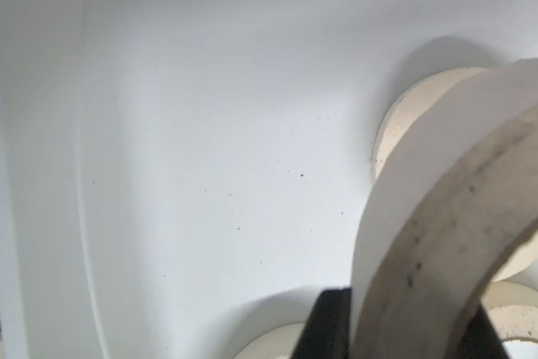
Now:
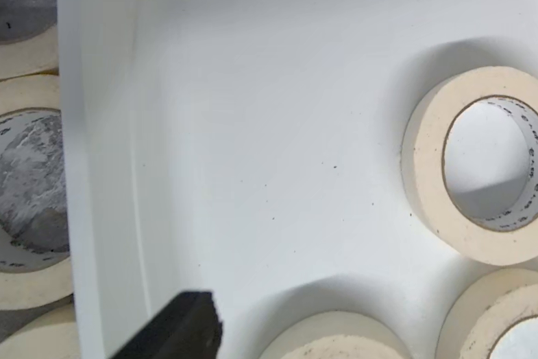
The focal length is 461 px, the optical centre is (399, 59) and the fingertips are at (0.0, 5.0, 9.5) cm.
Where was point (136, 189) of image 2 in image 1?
[81, 205]
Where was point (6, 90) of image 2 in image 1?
out of view
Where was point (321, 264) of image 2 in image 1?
[288, 275]
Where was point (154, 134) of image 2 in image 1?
[110, 143]
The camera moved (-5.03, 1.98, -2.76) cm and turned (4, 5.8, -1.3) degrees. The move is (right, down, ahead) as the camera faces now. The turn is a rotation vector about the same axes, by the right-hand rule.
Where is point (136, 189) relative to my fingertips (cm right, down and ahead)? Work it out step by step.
In image 1: (81, 205)
Lens distortion: small
Corrected for the turn = (81, 205) rotated by (-4, -5.8, 1.3) degrees = (-7, 246)
Shift in x = -7 - 136 = -143 px
Pixels from centre = -7 - 399 = -406 px
Depth = (focal length · move right - pixels from centre · move ahead) / shift = (461 · (-5.03) - (-406) · (-2.76)) / (-143) = (-2318.83 - 1120.56) / (-143) = -3439.39 / (-143) = 24.1 cm
Right of the camera ≈ -13.8 cm
Down from the camera ≈ 6.4 cm
Offset = (right, down, depth) - fingertips = (-13.8, 6.4, 24.1) - (0.0, 5.0, 9.5) = (-13.8, 1.4, 14.6) cm
Between the fingers? no
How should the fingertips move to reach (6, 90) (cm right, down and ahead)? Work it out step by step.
In image 1: out of view, so can't triangulate
Estimated depth ≈ 24.9 cm
Right of the camera = (x - centre x) · depth / focal length = (6 - 399) · 24.9 / 461 = -21.2 cm
Down from the camera = (y - centre y) · depth / focal length = (90 - 59) · 24.9 / 461 = 1.7 cm
Offset = (right, down, depth) - fingertips = (-21.2, 1.7, 24.9) - (0.0, 5.0, 9.5) = (-21.2, -3.3, 15.4) cm
Between the fingers? no
